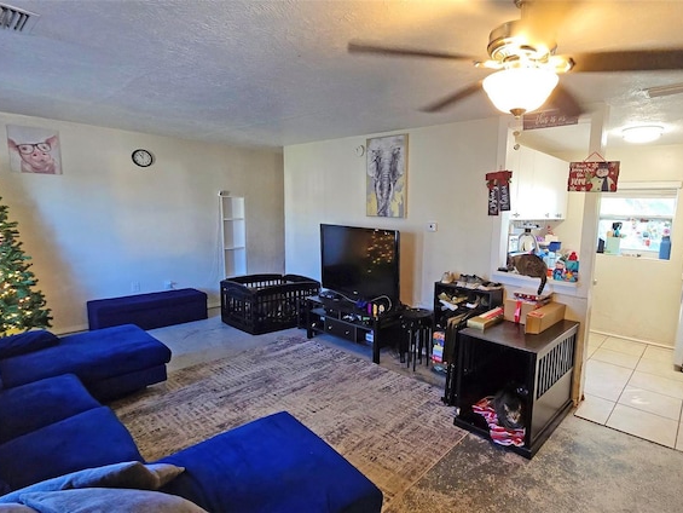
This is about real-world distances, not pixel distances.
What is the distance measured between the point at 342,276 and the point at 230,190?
2525mm

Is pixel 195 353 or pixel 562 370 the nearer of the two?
pixel 562 370

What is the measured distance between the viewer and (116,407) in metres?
2.93

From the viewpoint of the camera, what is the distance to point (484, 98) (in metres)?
2.74

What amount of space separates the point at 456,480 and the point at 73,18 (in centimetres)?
309

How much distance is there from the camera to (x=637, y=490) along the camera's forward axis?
2081mm

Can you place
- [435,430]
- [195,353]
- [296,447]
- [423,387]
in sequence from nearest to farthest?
1. [296,447]
2. [435,430]
3. [423,387]
4. [195,353]

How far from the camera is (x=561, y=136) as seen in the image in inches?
150

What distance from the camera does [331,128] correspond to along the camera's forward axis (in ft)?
13.4

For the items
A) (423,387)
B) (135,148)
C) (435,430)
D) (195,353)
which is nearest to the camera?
(435,430)

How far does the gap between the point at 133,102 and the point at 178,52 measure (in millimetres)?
1436

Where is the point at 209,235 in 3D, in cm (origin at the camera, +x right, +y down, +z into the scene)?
(-194, -31, 562)

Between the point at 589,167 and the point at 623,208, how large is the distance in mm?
2497

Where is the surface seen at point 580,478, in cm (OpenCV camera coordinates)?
(142, 131, 217)

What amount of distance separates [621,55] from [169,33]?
2.28 metres

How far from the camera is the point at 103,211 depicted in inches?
183

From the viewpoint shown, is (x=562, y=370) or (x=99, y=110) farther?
(x=99, y=110)

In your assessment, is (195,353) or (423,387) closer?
(423,387)

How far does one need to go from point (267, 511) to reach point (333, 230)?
3326 millimetres

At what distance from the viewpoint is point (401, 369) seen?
3.60 m

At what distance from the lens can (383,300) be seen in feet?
12.8

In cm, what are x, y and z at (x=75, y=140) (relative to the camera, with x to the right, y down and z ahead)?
(-303, -132, 437)

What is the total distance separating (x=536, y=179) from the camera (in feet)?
12.2
